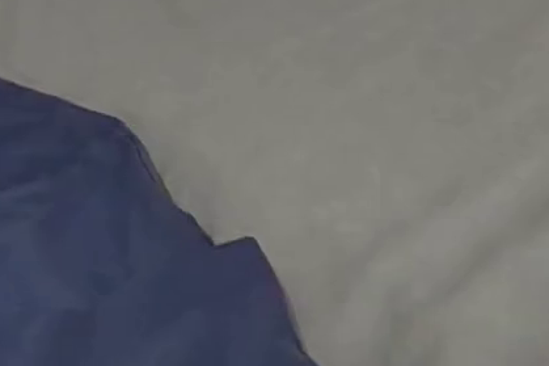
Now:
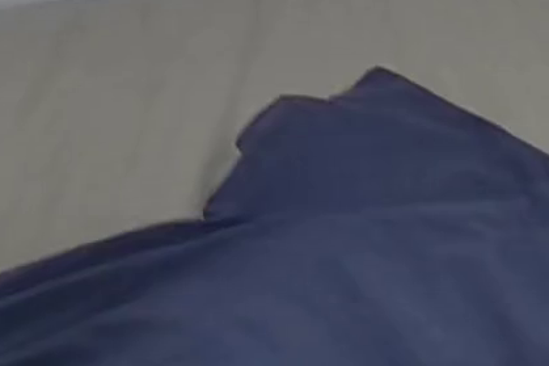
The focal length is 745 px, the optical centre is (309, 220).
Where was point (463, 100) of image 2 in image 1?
[47, 84]
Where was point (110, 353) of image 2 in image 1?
out of view
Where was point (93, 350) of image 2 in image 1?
out of view
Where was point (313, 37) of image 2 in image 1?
out of view
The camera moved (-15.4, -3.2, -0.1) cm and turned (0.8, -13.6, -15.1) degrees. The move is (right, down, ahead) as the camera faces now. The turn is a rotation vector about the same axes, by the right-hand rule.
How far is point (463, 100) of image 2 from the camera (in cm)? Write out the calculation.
Same point in image 1: (47, 84)
Lens distortion: too large to triangulate
Estimated depth: about 56.2 cm
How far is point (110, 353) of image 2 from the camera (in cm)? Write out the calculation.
Same point in image 1: out of view, so can't triangulate
Estimated depth: about 38.9 cm
